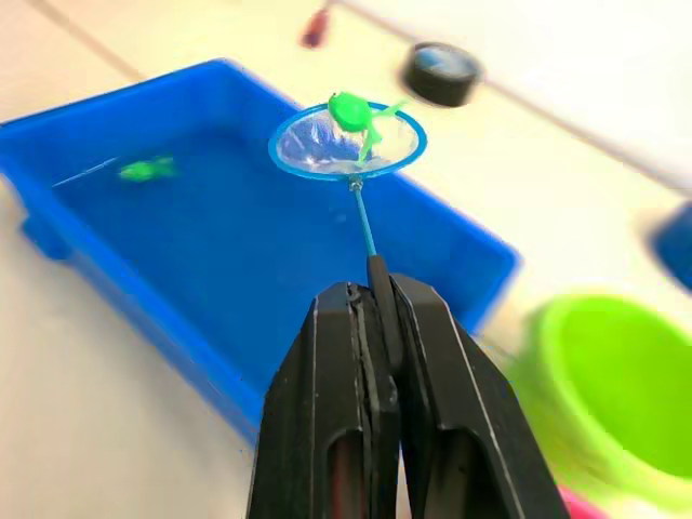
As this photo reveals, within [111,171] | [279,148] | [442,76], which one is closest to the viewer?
[279,148]

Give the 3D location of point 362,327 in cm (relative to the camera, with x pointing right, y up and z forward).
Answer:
(0.3, -1.2, 7.2)

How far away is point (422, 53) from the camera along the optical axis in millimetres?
544

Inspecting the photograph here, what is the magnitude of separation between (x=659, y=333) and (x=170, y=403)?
0.887ft

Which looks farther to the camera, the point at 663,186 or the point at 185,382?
the point at 663,186

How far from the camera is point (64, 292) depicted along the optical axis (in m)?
0.26

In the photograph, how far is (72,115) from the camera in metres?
0.28

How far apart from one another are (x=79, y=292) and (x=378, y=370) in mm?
262

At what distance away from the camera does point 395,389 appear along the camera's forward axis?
2.46 inches

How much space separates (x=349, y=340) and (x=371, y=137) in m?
0.15

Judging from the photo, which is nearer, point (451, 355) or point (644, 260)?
point (451, 355)

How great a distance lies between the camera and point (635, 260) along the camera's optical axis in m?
0.41

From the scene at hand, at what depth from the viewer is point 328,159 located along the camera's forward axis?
0.21 meters

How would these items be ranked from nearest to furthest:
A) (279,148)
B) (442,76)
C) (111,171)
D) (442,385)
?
1. (442,385)
2. (279,148)
3. (111,171)
4. (442,76)

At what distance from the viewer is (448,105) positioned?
1.738ft

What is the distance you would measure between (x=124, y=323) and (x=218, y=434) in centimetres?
8.9

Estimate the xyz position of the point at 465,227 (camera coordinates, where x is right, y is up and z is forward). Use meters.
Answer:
(0.078, 0.019, 0.279)

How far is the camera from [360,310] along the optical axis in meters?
0.08

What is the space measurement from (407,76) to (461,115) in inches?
3.43

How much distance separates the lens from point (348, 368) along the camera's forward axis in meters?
0.06

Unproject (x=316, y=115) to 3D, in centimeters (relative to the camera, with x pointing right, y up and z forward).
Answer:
(-1.6, 7.6, 22.7)

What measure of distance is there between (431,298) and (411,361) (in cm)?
1.5

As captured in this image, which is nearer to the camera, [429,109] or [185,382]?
[185,382]
